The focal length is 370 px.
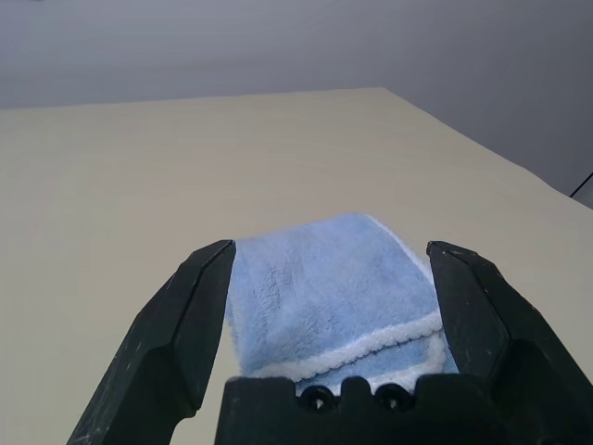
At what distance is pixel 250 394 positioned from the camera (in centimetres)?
6.3

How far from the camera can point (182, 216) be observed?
1.292 ft

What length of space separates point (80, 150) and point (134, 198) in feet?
0.840

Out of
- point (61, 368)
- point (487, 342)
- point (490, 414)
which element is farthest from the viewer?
point (61, 368)

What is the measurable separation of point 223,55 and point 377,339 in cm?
79.1

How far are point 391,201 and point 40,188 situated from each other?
1.464ft

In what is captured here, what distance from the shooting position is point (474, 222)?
369 millimetres

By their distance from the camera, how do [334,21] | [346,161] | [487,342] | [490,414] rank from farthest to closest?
[334,21]
[346,161]
[487,342]
[490,414]

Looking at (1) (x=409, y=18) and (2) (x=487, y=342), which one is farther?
(1) (x=409, y=18)

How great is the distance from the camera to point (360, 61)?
2.858ft

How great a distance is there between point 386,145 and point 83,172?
458 mm

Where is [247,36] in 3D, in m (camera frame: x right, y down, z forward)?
(-0.100, -0.413, 0.798)

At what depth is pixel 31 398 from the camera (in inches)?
8.27

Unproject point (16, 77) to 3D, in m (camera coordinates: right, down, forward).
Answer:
(-0.608, -0.321, 0.788)

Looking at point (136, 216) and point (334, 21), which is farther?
point (334, 21)

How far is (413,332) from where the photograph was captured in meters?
0.191

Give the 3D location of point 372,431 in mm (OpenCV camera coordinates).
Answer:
(12, 32, 56)

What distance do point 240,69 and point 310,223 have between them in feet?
2.012

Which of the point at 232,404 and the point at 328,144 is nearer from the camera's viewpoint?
the point at 232,404

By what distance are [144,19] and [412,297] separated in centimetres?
80.6

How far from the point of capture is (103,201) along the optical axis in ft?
1.419

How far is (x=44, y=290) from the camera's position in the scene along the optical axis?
0.292 metres

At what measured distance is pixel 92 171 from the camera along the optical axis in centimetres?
51.9
